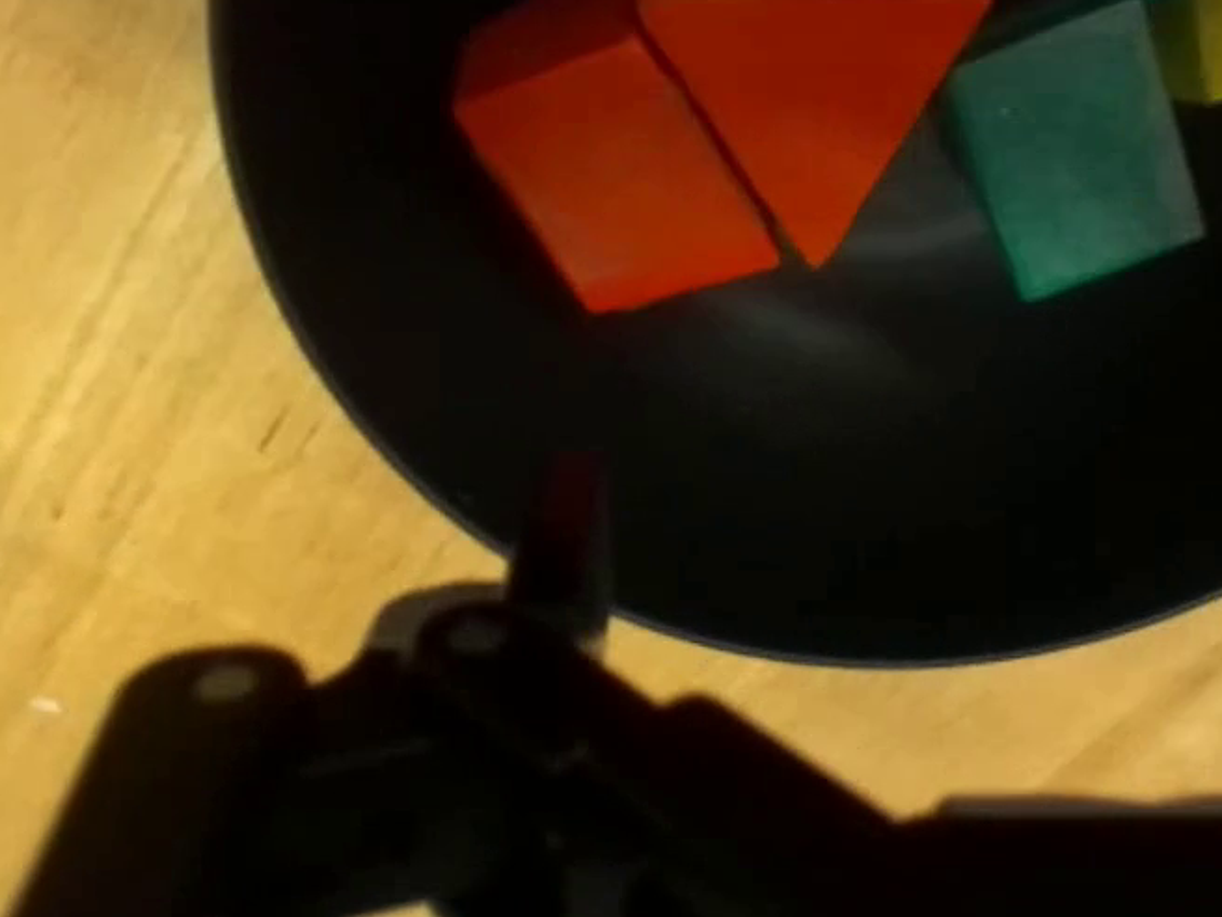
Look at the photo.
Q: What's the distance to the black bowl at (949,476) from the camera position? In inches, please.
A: Looks like 8.8 inches.
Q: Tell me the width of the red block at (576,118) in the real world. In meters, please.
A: It's about 0.028 meters across.
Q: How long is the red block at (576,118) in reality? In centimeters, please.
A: Somewhere around 4.6 centimeters.
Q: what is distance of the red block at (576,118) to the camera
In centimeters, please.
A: 18.2 centimeters.
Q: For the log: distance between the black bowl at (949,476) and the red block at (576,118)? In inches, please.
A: It's about 3.4 inches.
